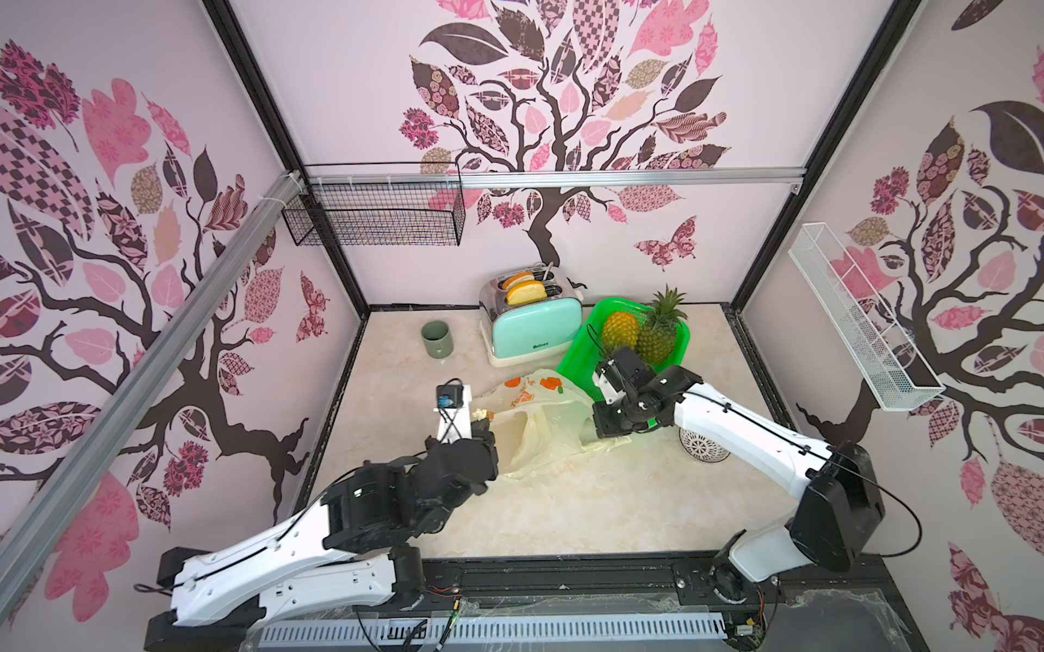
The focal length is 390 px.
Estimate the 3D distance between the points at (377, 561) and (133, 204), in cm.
63.4
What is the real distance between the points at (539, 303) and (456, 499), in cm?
61.1
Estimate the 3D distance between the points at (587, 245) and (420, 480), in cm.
85.1
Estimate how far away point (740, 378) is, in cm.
106.6
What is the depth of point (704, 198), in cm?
101.1
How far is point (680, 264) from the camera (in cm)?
116.5
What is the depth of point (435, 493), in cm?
43.0
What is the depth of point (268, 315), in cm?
84.3
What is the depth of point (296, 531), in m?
0.420
